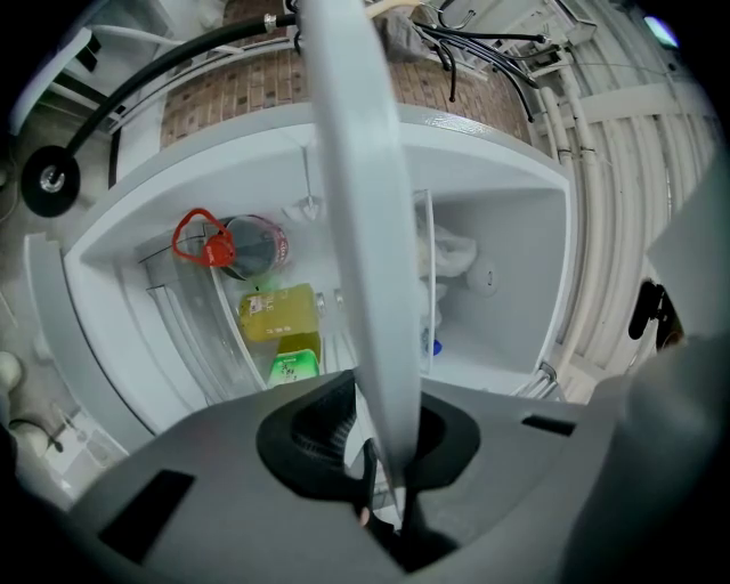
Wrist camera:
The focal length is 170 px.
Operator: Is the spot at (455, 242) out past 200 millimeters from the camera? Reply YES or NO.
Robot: YES
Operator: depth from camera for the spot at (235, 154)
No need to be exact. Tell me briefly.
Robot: Depth: 87 millimeters.
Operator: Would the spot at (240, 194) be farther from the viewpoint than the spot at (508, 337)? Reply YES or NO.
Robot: NO
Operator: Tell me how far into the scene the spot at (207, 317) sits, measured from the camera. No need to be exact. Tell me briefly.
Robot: 216 millimeters.
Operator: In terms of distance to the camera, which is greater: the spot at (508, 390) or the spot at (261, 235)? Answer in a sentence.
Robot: It would be the spot at (508, 390).
